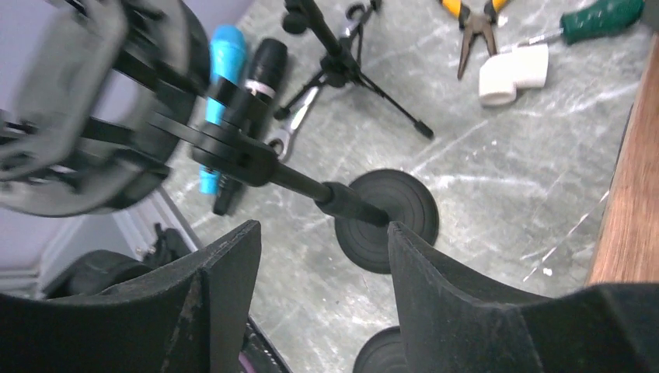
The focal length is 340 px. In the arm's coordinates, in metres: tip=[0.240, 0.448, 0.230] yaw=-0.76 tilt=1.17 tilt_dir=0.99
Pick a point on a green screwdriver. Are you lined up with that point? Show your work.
Green screwdriver: pixel (607, 19)
Going straight down, the gripper lands at: (418, 254)
Error right in the picture ≈ 0.184 m
Error up in the picture ≈ 0.197 m
Picture right, in the arm's axes = (cos(yaw), sin(yaw)) = (cos(-0.76), sin(-0.76)) = (0.725, -0.689)
Picture up, in the arm's axes = (-sin(yaw), cos(yaw)) = (0.689, 0.725)
Move = error right · picture right + error up · picture up = 0.184 · (0.725, -0.689) + 0.197 · (0.689, 0.725) = (0.269, 0.016) m
Target = tip + move = (0.240, 0.448) + (0.269, 0.016) = (0.509, 0.464) m
Length of the move = √(0.269² + 0.016²) = 0.269 m
Lined up (within 0.02 m)? 0.269 ≥ 0.02, so no
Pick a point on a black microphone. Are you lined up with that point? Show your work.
Black microphone: pixel (266, 70)
Going straight down, the gripper lands at: (418, 254)
Error right in the picture ≈ -0.165 m
Error up in the picture ≈ 0.231 m
Picture right, in the arm's axes = (cos(yaw), sin(yaw)) = (cos(-0.76), sin(-0.76)) = (0.725, -0.689)
Picture up, in the arm's axes = (-sin(yaw), cos(yaw)) = (0.689, 0.725)
Move = error right · picture right + error up · picture up = -0.165 · (0.725, -0.689) + 0.231 · (0.689, 0.725) = (0.040, 0.281) m
Target = tip + move = (0.240, 0.448) + (0.040, 0.281) = (0.280, 0.729) m
Length of the move = √(0.040² + 0.281²) = 0.284 m
Lined up (within 0.02 m)? 0.284 ≥ 0.02, so no
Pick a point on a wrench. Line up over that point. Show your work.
Wrench: pixel (282, 137)
Going straight down, the gripper lands at: (418, 254)
Error right in the picture ≈ -0.156 m
Error up in the picture ≈ 0.147 m
Picture right, in the arm's axes = (cos(yaw), sin(yaw)) = (cos(-0.76), sin(-0.76)) = (0.725, -0.689)
Picture up, in the arm's axes = (-sin(yaw), cos(yaw)) = (0.689, 0.725)
Move = error right · picture right + error up · picture up = -0.156 · (0.725, -0.689) + 0.147 · (0.689, 0.725) = (-0.012, 0.214) m
Target = tip + move = (0.240, 0.448) + (-0.012, 0.214) = (0.228, 0.662) m
Length of the move = √((-0.012)² + 0.214²) = 0.214 m
Lined up before the move (within 0.02 m)? 0.214 ≥ 0.02, so no
